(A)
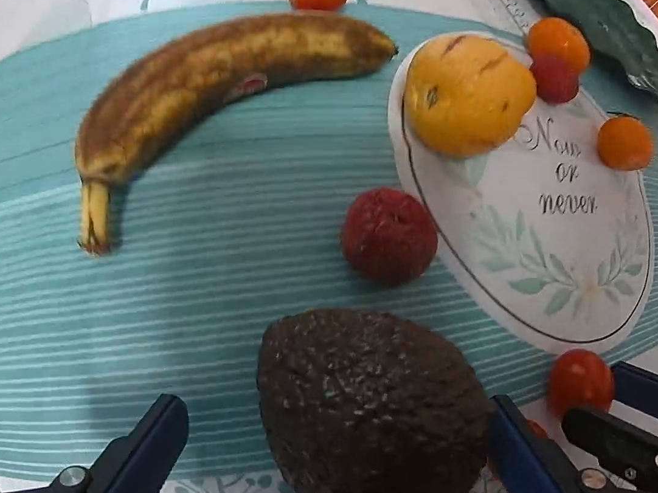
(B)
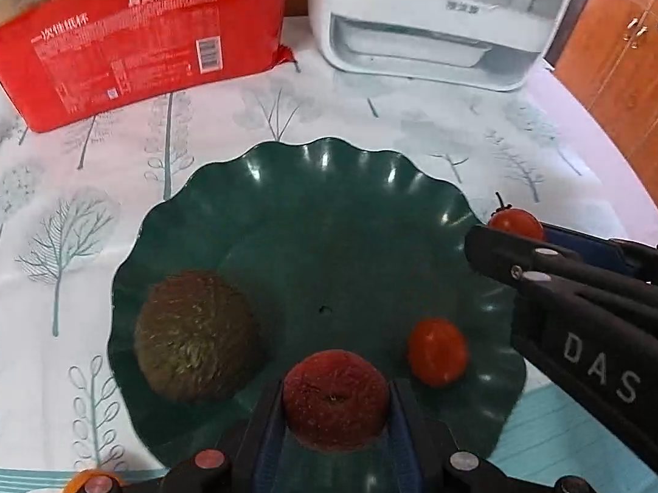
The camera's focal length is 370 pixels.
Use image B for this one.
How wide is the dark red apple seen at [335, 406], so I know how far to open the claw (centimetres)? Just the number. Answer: 3
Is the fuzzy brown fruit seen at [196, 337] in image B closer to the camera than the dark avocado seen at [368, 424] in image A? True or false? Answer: false
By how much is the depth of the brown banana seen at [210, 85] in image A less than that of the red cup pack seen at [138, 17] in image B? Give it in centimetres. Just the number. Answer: 10
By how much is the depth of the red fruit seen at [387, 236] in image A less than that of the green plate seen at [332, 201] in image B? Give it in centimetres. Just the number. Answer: 13
